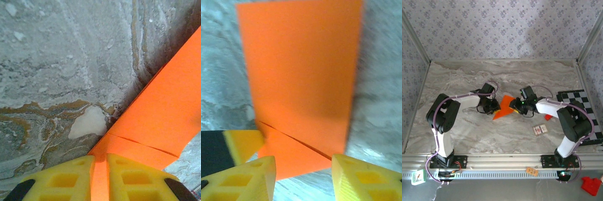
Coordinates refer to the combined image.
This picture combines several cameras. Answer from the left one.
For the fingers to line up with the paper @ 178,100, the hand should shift 5 centimeters to the right.
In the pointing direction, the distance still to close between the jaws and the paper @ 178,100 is 3 centimeters.
